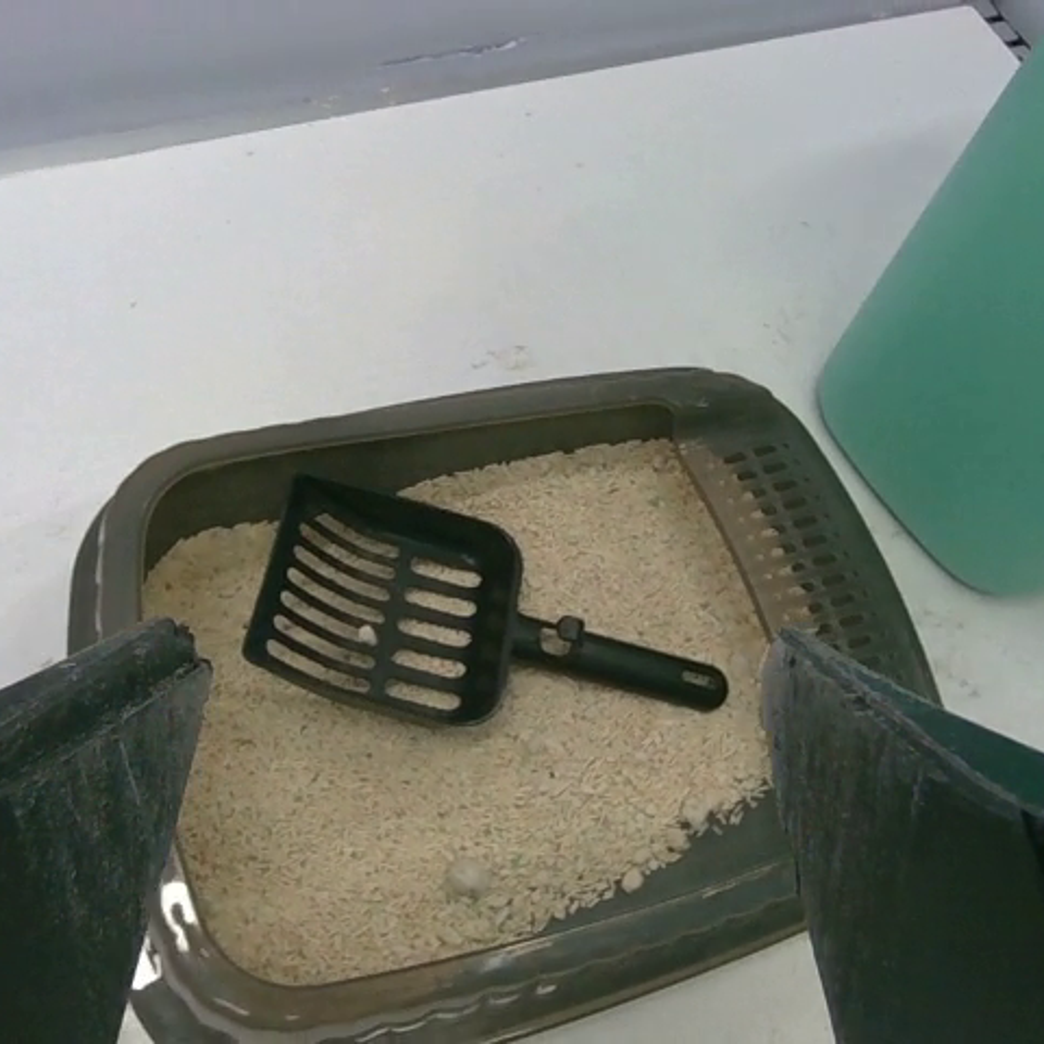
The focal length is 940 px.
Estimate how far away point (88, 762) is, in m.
0.111
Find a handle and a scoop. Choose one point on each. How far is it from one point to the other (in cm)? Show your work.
Handle: pixel (577, 653), depth: about 43.8 cm
Scoop: pixel (392, 629), depth: about 43.3 cm
Gap across the image: about 8.6 cm
Depth gap = 43.8 - 43.3 = 0.5 cm
Straight-line distance = sqrt(gap across the image^2 + depth gap^2) = sqrt(8.6^2 + 0.5^2) = 8.6 cm
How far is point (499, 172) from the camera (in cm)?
60.2
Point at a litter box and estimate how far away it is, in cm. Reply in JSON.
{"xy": [718, 908], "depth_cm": 35.7}
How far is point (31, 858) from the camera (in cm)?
9.9
